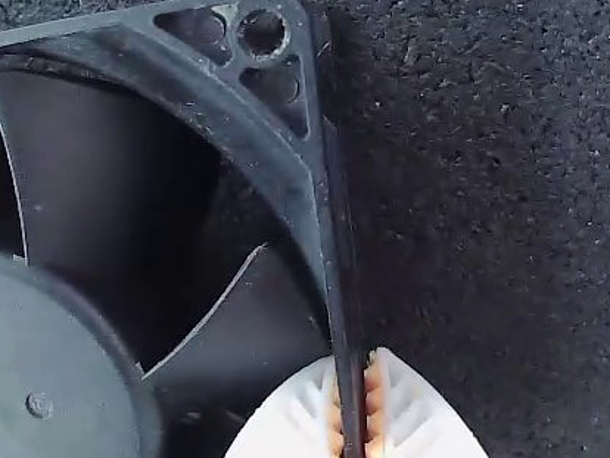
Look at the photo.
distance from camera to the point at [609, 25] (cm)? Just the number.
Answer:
9.9
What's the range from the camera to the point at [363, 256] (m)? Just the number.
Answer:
0.114
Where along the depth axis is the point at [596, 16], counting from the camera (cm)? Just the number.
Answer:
9.9
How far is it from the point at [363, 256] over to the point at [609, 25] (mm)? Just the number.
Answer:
47
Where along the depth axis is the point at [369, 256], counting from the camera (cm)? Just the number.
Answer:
11.4
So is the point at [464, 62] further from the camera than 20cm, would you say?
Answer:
Nope.
